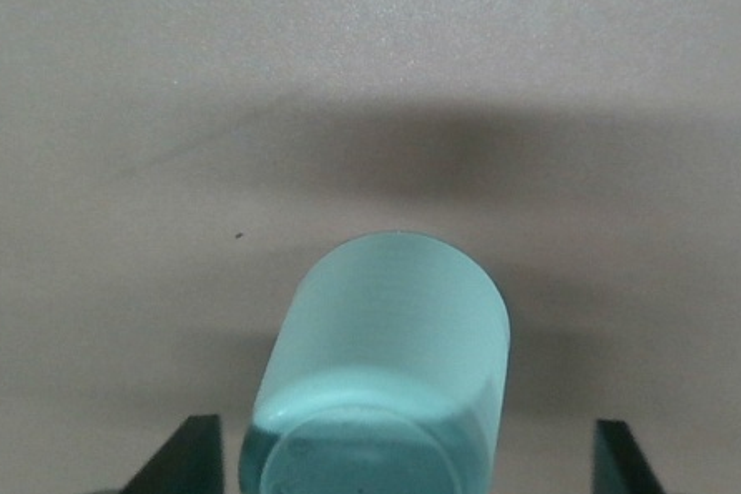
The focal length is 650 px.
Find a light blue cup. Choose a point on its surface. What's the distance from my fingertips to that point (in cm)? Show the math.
Where the fingertips would meet: pixel (415, 436), depth ≈ 16.4 cm
Light blue cup: pixel (366, 458), depth ≈ 13.6 cm
Forward = object depth − fingertip depth = 13.6 − 16.4 = -2.8 cm
Right of the fingertips ≈ -0.9 cm
Down from the fingertips ≈ -0.5 cm
Distance = √(forward² + right² + down²) = √((-2.8)² + (-0.9)² + (-0.5)²) = 3.0 cm
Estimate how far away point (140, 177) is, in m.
0.206
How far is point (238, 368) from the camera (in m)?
0.221
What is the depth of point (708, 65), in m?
0.198
